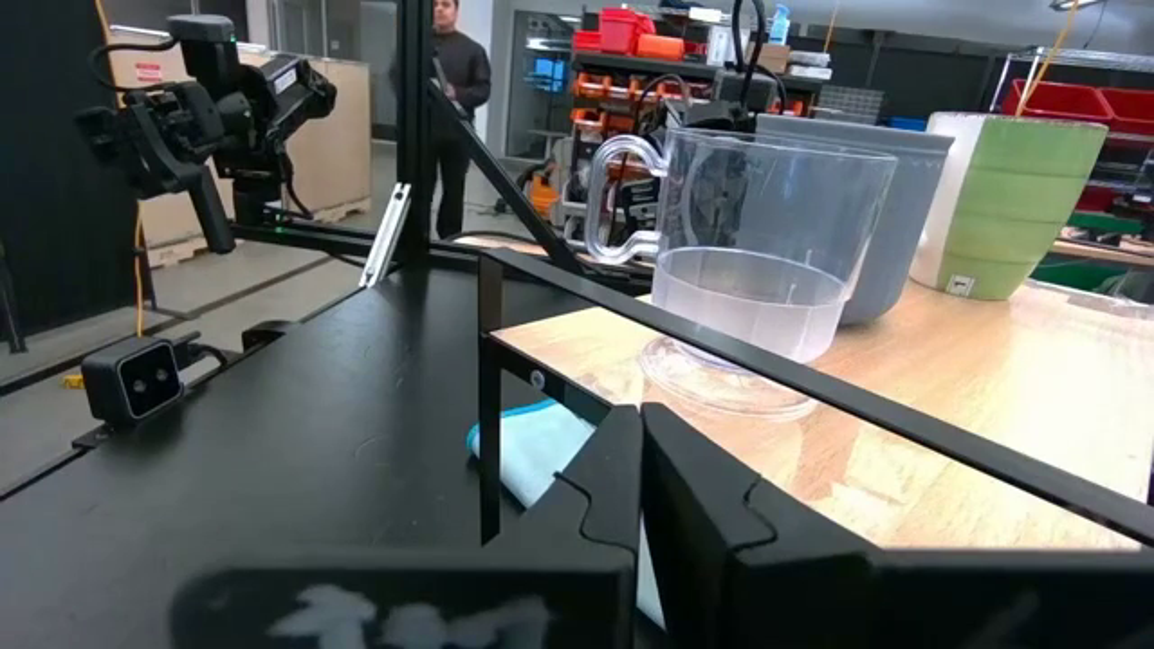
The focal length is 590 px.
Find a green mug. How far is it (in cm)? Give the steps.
Location: (1019, 163)
Edges: (996, 297), (1019, 118)
Apparent size = sqrt((1019 - 996)^2 + (297 - 118)^2) = 180 px
Physical size: about 10.3 cm
Distance from the camera = focal length * physical size / apparent size = 590 * 10.3 / 180 = 33.8 cm
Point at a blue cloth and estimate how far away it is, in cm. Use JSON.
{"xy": [547, 433], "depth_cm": 40.0}
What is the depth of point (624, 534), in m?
0.06
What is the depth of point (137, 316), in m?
2.36
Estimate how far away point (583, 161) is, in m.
2.35
